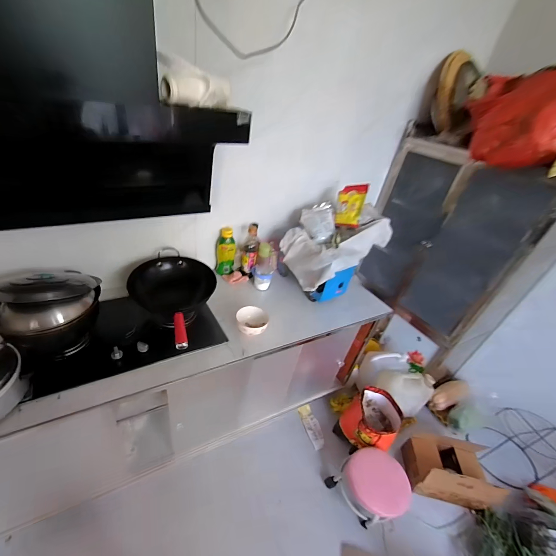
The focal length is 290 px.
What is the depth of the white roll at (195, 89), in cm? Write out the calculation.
Edge pixels: (160, 89), (229, 93)
Real span ≈ 18.7 cm
Apparent span = √((229 − 160)² + (93 − 89)²) = 69 px
Distance from the camera = focal length × real span ÷ apparent span = 290 × 18.7 ÷ 69 = 78.6 cm
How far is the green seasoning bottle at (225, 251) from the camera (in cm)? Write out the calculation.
Edge pixels: (226, 226), (225, 275)
Real span ≈ 24.6 cm
Apparent span = √((226 − 225)² + (275 − 226)²) = 49 px
Distance from the camera = focal length × real span ÷ apparent span = 290 × 24.6 ÷ 49 = 145.6 cm
